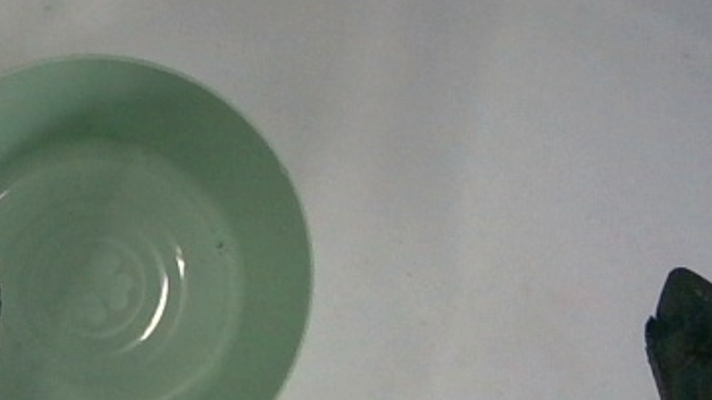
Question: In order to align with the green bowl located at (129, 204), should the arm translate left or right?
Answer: left

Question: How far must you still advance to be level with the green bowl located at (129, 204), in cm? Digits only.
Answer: 12.9

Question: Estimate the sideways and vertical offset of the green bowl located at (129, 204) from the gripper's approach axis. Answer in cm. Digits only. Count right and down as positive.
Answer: (-5.2, 8.8)

